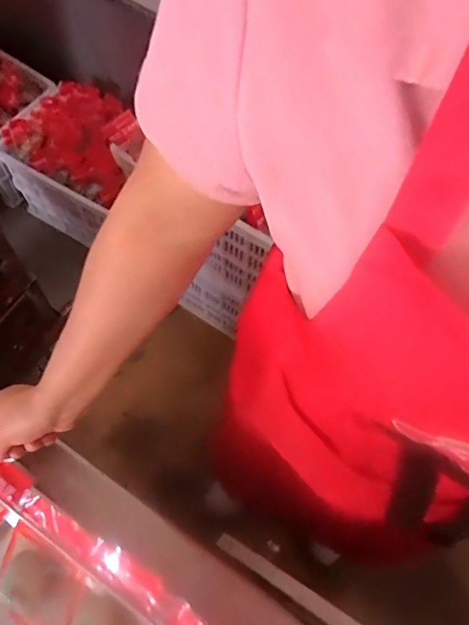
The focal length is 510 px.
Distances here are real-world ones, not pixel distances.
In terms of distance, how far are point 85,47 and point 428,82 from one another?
5.711ft

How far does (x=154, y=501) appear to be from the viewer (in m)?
1.167

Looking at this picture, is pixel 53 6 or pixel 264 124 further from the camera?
pixel 53 6

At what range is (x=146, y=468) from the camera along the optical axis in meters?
1.193

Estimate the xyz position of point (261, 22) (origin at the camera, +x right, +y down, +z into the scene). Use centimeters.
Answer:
(0.9, -10.3, 20.0)

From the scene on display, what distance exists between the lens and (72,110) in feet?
4.923

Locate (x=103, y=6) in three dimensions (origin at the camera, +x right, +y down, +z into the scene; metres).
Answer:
(-0.372, -0.847, 1.545)

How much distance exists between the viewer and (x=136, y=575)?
0.489 meters

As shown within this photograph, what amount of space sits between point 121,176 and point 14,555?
1.128m

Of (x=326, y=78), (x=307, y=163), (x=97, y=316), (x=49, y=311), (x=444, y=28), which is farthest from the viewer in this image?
(x=49, y=311)

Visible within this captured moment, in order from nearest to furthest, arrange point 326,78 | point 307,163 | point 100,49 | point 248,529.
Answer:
point 326,78
point 307,163
point 248,529
point 100,49

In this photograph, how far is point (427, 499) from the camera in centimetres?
42.6

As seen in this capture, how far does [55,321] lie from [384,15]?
89.6cm

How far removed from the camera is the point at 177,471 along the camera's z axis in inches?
47.82

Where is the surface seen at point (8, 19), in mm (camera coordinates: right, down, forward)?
(-659, -839, 1582)

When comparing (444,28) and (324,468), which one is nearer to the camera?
(444,28)

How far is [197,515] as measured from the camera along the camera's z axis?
3.833 feet

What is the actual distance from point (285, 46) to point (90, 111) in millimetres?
1443

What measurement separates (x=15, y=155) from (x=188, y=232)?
1301 mm

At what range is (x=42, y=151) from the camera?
1458 millimetres

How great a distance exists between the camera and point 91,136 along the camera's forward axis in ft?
4.820

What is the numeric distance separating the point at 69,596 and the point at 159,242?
0.370 metres

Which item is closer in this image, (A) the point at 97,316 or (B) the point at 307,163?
(B) the point at 307,163
